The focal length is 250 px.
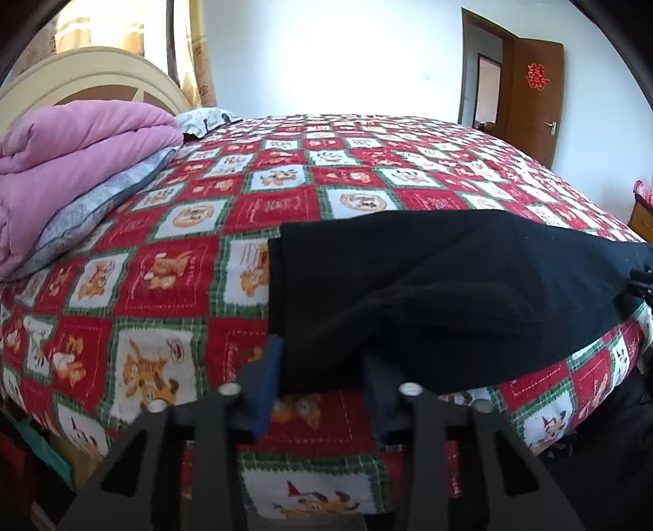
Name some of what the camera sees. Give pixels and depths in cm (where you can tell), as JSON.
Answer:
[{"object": "grey pillow", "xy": [94, 213]}, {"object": "brown door", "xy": [535, 102]}, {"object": "bed", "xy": [171, 286], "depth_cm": 18.1}, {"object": "folded pink quilt", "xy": [69, 155]}, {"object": "black pants", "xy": [429, 286], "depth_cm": 13.2}, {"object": "cream headboard", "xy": [94, 78]}]

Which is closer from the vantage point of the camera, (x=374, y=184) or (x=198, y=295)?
(x=198, y=295)

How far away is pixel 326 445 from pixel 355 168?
0.377 metres

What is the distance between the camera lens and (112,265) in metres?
0.200

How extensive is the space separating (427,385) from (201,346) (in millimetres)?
141

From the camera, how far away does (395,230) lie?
0.184 meters

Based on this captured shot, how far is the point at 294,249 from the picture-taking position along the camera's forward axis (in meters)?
0.173

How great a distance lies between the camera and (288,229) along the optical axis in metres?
0.183

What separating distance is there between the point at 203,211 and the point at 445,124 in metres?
1.543

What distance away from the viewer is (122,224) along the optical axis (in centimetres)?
26.2

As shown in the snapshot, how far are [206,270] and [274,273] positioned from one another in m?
0.064

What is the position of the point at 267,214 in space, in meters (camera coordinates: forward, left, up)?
(0.250, 0.053, 0.066)

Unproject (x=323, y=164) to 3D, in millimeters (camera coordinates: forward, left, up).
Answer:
(384, -8, 188)

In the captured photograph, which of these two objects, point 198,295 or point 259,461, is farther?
point 198,295

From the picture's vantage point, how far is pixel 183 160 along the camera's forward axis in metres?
0.504

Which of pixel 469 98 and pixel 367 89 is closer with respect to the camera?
pixel 367 89

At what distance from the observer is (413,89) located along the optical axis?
1.820m

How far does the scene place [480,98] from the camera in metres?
2.911
